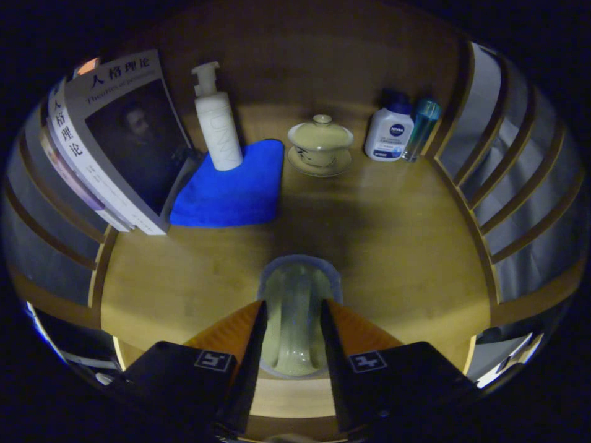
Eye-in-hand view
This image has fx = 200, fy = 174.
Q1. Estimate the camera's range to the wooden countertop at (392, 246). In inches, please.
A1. 8

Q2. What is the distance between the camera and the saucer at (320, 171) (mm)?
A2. 253

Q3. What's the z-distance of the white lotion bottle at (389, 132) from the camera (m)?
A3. 0.23

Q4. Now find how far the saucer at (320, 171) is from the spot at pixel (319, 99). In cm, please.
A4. 12

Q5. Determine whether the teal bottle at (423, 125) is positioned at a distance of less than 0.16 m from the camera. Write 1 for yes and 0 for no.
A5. 0

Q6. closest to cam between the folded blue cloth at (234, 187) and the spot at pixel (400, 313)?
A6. spot at pixel (400, 313)

